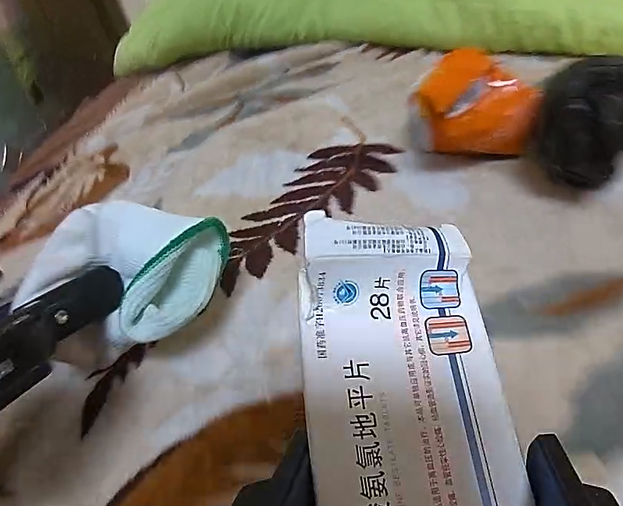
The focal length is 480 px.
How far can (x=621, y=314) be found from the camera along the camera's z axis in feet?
0.511

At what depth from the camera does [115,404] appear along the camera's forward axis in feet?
0.670

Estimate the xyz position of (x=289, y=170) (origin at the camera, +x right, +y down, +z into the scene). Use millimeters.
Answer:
(-15, -52, 300)

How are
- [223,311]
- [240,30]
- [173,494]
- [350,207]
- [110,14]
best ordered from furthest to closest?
[110,14] → [240,30] → [350,207] → [223,311] → [173,494]

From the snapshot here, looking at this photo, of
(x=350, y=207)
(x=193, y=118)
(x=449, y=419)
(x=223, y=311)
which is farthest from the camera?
(x=193, y=118)

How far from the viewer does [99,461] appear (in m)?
0.182

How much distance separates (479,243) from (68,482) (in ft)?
0.713

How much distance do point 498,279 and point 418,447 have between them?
0.370 feet

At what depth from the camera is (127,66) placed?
65.0cm

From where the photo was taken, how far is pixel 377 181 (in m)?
0.271

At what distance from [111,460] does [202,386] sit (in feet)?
0.175

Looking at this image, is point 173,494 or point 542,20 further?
point 542,20

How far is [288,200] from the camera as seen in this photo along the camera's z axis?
28.0cm

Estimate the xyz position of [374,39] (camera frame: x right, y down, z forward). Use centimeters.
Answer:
(5.1, -20.9, 43.5)

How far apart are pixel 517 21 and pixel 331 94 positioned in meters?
0.169

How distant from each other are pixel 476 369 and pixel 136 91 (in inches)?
24.62

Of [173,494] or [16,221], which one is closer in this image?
[173,494]

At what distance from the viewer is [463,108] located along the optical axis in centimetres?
22.3

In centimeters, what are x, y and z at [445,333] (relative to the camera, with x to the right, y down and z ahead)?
(3.4, 2.0, 11.7)

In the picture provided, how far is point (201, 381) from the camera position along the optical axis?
200 millimetres

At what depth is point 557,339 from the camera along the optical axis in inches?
6.27

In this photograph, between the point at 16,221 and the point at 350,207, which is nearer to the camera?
the point at 350,207

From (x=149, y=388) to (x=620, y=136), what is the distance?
0.239 meters
